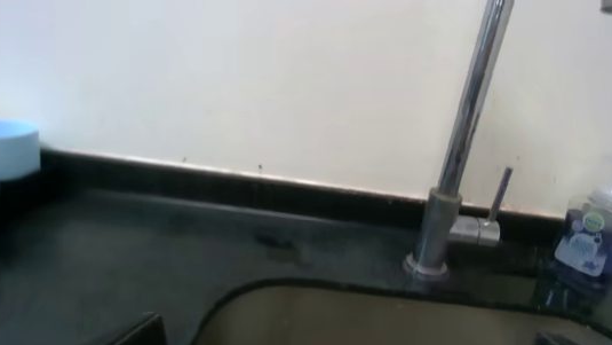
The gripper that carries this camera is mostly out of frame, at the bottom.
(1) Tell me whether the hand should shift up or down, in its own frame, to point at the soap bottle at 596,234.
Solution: down
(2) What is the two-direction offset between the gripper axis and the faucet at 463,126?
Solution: 0.109 m right, then 0.027 m down
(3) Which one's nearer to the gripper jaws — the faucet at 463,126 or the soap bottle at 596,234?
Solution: faucet
